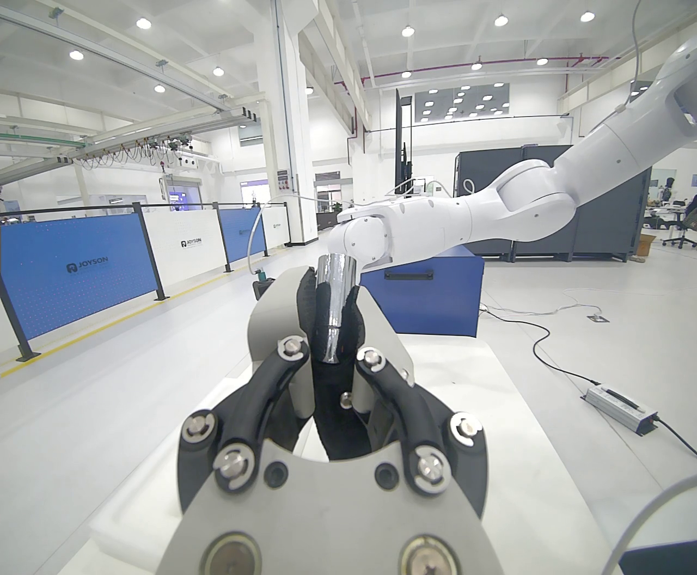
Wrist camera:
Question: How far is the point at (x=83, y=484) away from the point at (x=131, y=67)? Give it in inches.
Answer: 212.5 in

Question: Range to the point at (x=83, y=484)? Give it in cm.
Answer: 94.9 cm

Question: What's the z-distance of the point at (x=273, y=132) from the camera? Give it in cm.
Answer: 539.3 cm

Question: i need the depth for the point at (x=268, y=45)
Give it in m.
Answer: 4.555 m

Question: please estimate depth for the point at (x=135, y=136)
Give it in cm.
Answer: 571.9 cm

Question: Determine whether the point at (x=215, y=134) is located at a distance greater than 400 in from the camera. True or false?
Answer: false

